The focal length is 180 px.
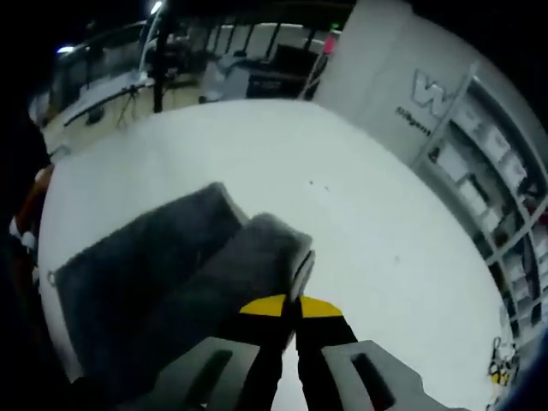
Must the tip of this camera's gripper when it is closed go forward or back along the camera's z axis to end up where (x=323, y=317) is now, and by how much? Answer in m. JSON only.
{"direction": "back", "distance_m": 0.044}

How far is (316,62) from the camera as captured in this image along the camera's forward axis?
5.766 feet

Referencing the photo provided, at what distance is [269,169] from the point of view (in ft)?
1.141

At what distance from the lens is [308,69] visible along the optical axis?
2.029 m

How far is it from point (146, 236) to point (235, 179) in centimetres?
17.6

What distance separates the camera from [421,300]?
24.7 centimetres

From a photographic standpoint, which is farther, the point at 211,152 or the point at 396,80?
the point at 396,80

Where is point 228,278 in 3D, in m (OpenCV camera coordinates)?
(-0.056, 0.064, 0.165)

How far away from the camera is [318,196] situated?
1.115ft

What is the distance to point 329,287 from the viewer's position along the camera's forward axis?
0.747 ft

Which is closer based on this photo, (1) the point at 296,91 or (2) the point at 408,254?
(2) the point at 408,254

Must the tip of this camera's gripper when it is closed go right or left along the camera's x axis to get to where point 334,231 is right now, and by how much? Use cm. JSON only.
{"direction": "right", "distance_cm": 7.1}

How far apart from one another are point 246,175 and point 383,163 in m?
0.505

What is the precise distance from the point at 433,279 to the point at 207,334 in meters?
0.442

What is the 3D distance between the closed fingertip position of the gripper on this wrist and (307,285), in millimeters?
103

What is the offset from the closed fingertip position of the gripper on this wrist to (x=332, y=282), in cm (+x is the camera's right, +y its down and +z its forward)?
(5.5, 4.1, 10.6)

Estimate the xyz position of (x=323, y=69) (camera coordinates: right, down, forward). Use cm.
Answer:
(50.7, -189.8, 181.3)

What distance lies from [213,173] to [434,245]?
0.566 meters

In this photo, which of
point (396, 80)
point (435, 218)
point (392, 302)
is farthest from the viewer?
point (396, 80)

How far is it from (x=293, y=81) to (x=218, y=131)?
2.176 metres

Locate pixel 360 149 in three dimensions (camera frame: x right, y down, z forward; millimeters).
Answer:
(267, -227, 580)

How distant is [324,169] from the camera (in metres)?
0.407

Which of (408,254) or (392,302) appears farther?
(408,254)

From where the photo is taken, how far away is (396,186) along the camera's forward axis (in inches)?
19.39

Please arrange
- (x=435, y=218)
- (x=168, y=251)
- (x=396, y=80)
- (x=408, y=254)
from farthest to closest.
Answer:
(x=396, y=80)
(x=435, y=218)
(x=408, y=254)
(x=168, y=251)

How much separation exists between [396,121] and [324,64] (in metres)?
1.179

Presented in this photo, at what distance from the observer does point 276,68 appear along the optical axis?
1.845 metres
